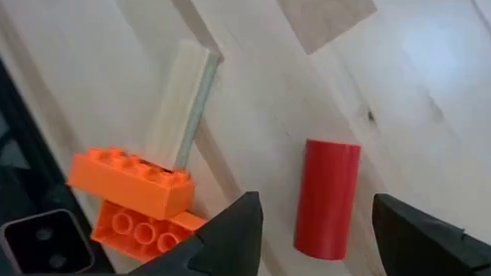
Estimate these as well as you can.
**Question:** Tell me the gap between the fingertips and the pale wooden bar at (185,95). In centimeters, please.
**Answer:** 12.5cm

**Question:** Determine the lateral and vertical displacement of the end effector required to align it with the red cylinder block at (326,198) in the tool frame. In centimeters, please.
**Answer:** right by 0.8cm, then down by 2.5cm

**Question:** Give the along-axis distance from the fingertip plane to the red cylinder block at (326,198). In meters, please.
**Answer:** 0.050m

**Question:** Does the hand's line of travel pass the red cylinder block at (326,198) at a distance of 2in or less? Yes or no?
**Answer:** yes

